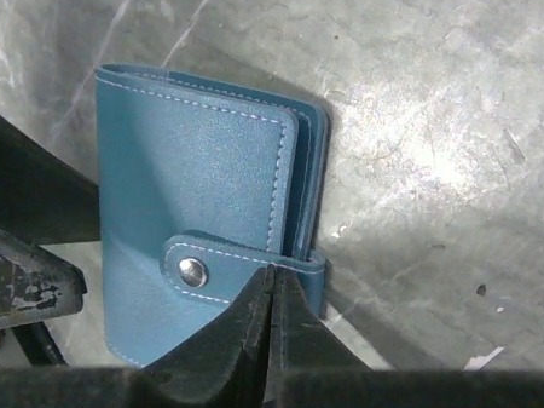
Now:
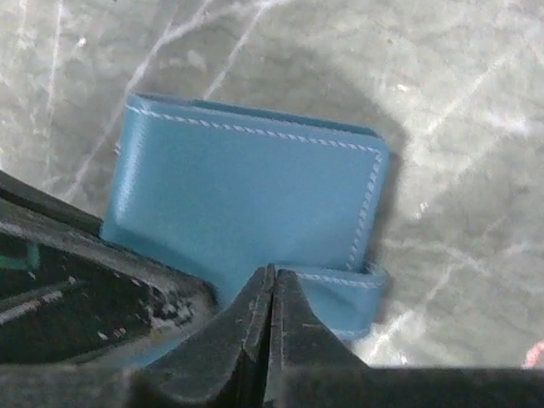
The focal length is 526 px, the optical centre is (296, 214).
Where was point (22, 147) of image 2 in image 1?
[35, 60]
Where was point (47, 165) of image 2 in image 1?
[52, 83]
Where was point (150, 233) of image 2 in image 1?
moved
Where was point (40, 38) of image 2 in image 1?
out of view
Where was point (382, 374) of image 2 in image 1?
on the gripper
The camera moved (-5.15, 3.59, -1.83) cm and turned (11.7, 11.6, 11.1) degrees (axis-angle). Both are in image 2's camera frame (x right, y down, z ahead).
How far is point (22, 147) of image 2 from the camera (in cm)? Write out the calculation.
Match in image 1: (35, 60)
Lens distortion: small
With the camera's turn undone = (35, 60) rotated by (-11.7, -11.6, -11.1) degrees = (-121, 227)
Disparity in x = -121 − 22 = -143 px
Pixels from centre = -121 − 296 = -417 px
Depth = (focal length × move right − pixels from centre × move ahead) ÷ disparity = (526 × (-5.15) − (-417) × (-1.83)) ÷ (-143) = (-2708.9 − 763.11) ÷ (-143) = -3472.01 ÷ (-143) = 24.3 cm
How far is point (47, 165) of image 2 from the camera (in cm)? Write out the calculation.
Match in image 1: (52, 83)
Lens distortion: small
With the camera's turn undone = (52, 83) rotated by (-11.7, -11.6, -11.1) degrees = (-98, 248)
Disparity in x = -98 − 47 = -145 px
Pixels from centre = -98 − 296 = -394 px
Depth = (focal length × move right − pixels from centre × move ahead) ÷ disparity = (526 × (-5.15) − (-394) × (-1.83)) ÷ (-145) = (-2708.9 − 721.02) ÷ (-145) = -3429.92 ÷ (-145) = 23.7 cm
